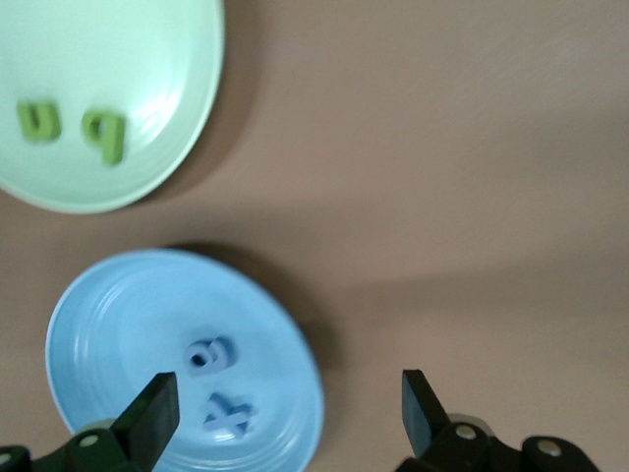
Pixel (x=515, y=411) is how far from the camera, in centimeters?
24.5 centimeters.
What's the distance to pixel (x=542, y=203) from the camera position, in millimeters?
213 millimeters.
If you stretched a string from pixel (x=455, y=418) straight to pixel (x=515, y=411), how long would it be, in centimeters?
3.9 centimeters.
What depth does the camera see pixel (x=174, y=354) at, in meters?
0.268 meters.
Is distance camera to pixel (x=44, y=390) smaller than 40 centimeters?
Yes.
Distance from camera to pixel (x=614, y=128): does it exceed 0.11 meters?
Yes.
